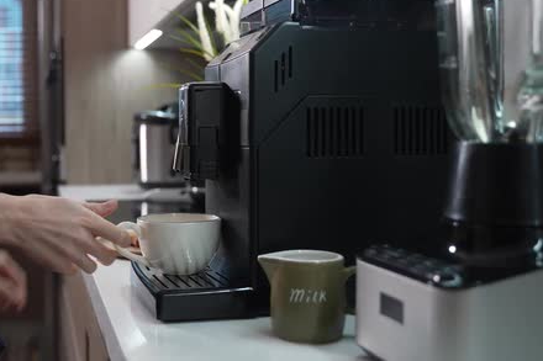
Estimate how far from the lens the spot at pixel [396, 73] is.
Its depth is about 1.39 meters.
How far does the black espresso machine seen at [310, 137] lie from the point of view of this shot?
Looks like 1.37 meters.
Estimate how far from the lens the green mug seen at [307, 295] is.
Somewhere near 1.24 meters.
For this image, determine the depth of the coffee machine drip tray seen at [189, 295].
Somewhere near 1.33 meters.
